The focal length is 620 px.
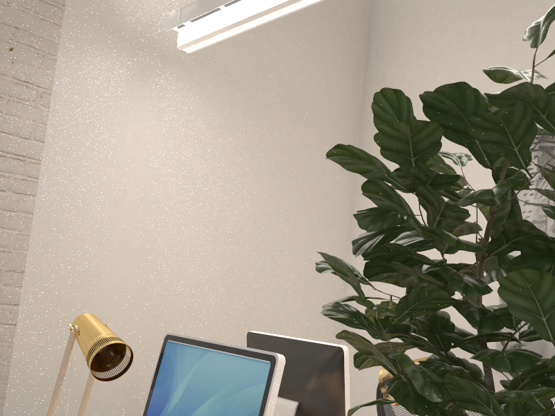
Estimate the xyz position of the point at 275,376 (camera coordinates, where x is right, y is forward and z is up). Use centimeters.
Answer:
(0, 136, -38)

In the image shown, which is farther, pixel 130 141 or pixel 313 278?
pixel 313 278

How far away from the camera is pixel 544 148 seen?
301cm

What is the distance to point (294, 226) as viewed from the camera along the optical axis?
3599mm

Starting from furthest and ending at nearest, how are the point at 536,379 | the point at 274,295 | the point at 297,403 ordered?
the point at 274,295 > the point at 297,403 > the point at 536,379

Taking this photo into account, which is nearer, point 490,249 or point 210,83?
point 490,249

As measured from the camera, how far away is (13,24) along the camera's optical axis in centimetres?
260

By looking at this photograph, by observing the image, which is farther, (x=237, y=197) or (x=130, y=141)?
(x=237, y=197)

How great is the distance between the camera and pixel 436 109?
796 millimetres

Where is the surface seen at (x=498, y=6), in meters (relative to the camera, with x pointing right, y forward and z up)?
(1.23, 3.42, 1.12)

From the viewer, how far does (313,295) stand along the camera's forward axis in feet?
12.1

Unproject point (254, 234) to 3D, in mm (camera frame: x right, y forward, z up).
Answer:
(-127, 3395, -144)

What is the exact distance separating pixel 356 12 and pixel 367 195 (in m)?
3.43

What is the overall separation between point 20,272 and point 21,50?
0.92 m

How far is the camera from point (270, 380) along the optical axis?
1.36m

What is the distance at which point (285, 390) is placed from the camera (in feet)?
6.74

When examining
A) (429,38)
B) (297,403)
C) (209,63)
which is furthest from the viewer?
(429,38)

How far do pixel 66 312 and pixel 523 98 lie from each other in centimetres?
237

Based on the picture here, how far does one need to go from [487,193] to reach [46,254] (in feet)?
7.62

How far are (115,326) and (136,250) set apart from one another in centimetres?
36

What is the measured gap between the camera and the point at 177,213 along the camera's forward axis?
308cm

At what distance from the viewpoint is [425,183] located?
0.76 meters

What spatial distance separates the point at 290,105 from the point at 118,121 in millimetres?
1108
